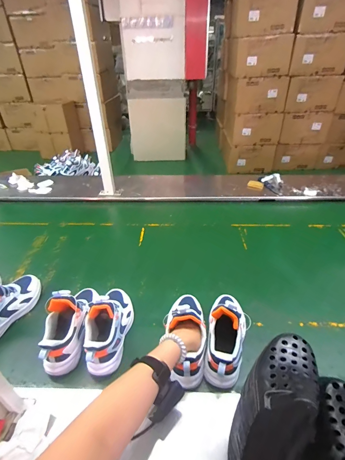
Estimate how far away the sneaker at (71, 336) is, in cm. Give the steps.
Edges: (84, 288), (56, 376)
Actual size across the view: about 22.0 cm
Size in pixels = sqrt((84 - 56)^2 + (376 - 288)^2) = 92 px
Focal length: about 260 px
Depth = focal length * actual size / size in pixels = 260 * 22.0 / 92 = 62.2 cm
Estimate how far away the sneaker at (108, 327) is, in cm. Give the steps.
Edges: (119, 288), (92, 375)
Actual size across the view: about 21.8 cm
Size in pixels = sqrt((119 - 92)^2 + (375 - 288)^2) = 91 px
Depth = focal length * actual size / size in pixels = 260 * 21.8 / 91 = 62.3 cm
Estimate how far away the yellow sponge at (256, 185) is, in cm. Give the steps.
Edges: (247, 183), (263, 186)
Actual size across the view: about 8.0 cm
Size in pixels = sqrt((263 - 247)^2 + (186 - 183)^2) = 16 px
Depth = focal length * actual size / size in pixels = 260 * 8.0 / 16 = 130.0 cm
